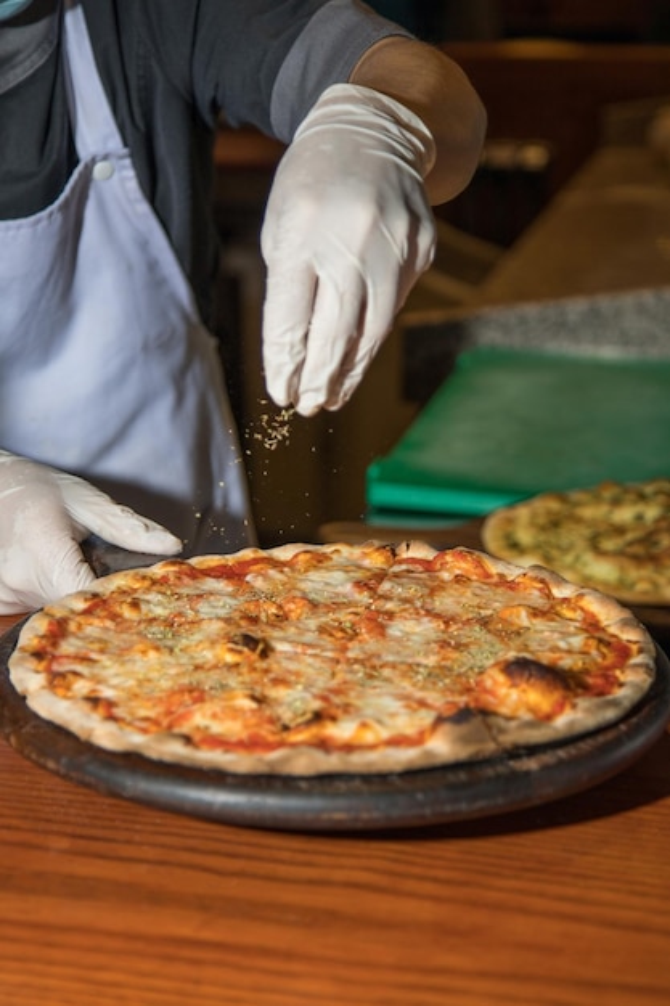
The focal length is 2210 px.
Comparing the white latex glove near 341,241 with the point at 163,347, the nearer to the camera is the white latex glove near 341,241.
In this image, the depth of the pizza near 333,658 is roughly one hundred fourteen centimetres.
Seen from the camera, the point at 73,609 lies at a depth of one hundred twenty-one centimetres.
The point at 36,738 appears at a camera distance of one hundred seven centimetres.
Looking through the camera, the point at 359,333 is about one hundred twenty-six centimetres away.
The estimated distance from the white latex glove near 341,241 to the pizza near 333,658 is twenty-four centimetres.
